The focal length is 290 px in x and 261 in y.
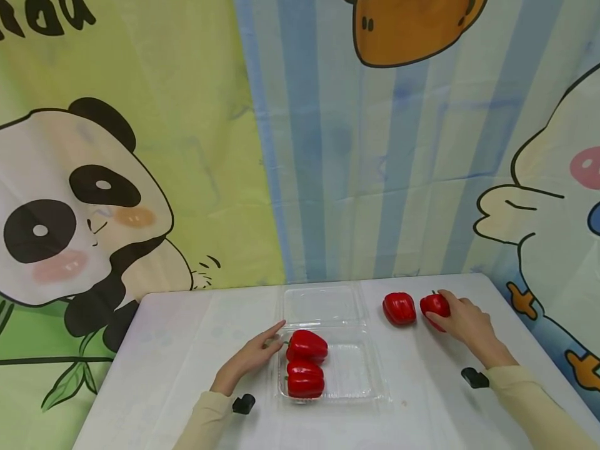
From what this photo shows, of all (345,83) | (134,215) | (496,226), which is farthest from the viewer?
(496,226)

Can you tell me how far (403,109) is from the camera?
1.815ft

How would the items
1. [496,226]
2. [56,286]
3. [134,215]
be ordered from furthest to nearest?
[496,226] → [134,215] → [56,286]

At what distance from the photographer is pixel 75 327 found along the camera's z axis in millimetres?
624

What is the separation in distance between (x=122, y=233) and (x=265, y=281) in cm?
41.2

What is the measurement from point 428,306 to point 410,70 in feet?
1.76

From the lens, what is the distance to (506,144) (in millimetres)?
632

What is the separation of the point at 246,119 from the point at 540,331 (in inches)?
32.87

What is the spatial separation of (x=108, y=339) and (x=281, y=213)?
1.860 feet

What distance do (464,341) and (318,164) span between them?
1.485 ft

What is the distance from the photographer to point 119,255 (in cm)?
73.3

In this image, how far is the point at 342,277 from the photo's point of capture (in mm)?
864

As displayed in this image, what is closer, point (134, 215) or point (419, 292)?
point (134, 215)

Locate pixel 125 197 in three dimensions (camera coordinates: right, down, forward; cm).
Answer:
(-39.6, -6.9, 63.4)

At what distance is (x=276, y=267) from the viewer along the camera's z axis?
820 millimetres

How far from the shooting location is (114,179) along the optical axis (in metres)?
0.61

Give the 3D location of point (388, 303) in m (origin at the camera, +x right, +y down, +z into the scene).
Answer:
(0.216, 0.216, 0.743)

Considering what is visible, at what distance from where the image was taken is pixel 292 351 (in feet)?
2.11

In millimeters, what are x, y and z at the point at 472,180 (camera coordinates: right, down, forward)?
(378, -110, 685)

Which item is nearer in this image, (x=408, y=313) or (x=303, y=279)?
(x=408, y=313)

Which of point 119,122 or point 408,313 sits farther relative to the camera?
point 408,313

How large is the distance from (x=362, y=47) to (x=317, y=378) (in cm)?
66.8

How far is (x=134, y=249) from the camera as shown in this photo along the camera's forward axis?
757 millimetres
